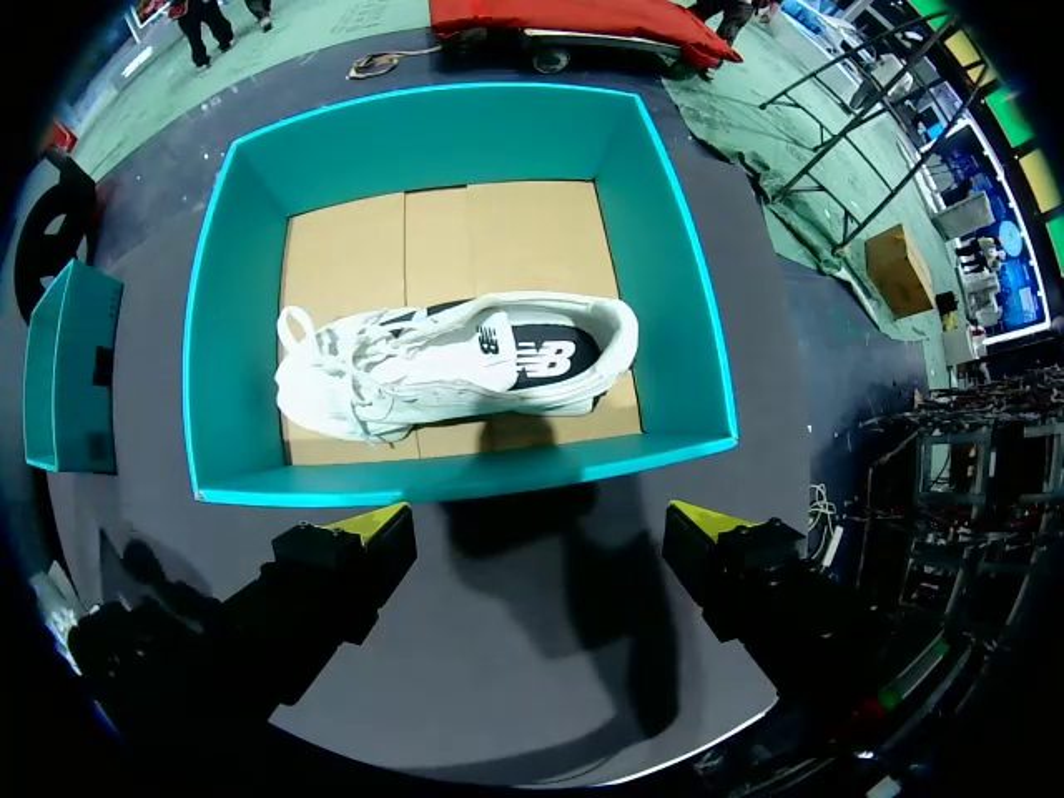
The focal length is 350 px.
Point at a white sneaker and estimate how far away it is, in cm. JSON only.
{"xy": [371, 374], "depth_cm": 22.2}
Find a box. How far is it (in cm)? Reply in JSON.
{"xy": [383, 148], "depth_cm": 24.8}
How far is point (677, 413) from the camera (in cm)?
26.7
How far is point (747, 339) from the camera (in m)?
0.377
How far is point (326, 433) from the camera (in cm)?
26.0
